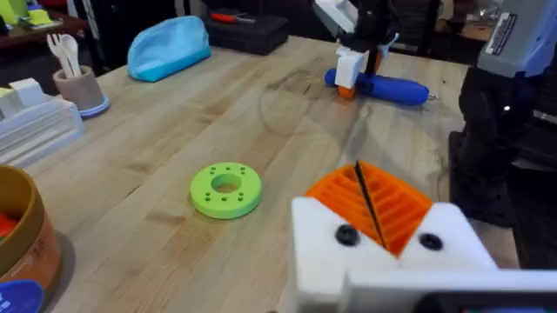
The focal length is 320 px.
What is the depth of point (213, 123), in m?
0.543
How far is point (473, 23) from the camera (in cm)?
157.8
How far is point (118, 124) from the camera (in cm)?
52.8
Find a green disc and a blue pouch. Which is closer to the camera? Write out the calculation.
Green disc: at (223, 204), depth ~ 36.8 cm
Blue pouch: at (169, 47), depth ~ 68.5 cm
Depths: 36.8 < 68.5
Answer: green disc
